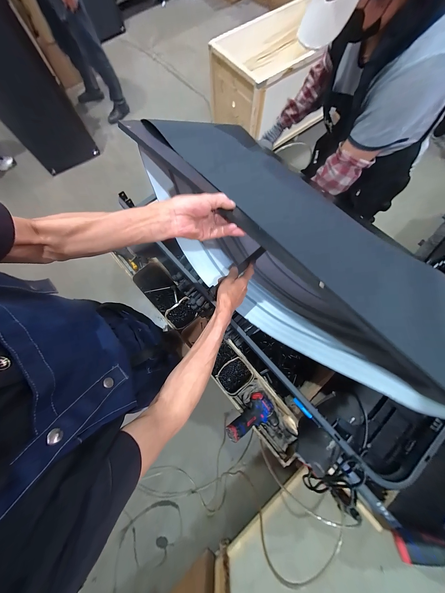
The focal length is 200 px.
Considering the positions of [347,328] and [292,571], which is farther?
[292,571]

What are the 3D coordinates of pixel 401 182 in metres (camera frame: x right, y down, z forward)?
(0.697, -0.445, 0.759)

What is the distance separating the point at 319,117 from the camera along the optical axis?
1773mm

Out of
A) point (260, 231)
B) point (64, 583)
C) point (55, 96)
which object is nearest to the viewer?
point (64, 583)

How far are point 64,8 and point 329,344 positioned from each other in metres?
2.46

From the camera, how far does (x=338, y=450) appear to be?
48.0cm

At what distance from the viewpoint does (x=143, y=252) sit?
66.1cm

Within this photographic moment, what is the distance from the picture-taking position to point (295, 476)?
3.621 ft

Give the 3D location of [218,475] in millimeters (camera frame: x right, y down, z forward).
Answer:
(-24, 1082, 1178)

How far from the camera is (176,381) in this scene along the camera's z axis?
1.202ft

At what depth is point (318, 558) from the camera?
706 millimetres

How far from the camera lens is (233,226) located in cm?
36.0

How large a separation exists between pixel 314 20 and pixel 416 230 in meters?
1.83

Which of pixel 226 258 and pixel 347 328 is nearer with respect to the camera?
pixel 347 328

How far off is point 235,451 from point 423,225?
7.262ft

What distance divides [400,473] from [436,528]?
0.28 metres

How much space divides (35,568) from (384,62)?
0.99 metres

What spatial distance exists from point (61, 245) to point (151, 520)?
1.68 m

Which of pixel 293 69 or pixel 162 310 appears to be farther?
pixel 293 69

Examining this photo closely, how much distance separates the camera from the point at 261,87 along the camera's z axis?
1.20 meters

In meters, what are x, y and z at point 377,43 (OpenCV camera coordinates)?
(0.380, -0.620, 0.478)

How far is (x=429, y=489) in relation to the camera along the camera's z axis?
60.6cm

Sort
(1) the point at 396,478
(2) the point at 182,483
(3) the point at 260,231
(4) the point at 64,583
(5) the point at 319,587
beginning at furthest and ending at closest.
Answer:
(2) the point at 182,483
(5) the point at 319,587
(1) the point at 396,478
(3) the point at 260,231
(4) the point at 64,583
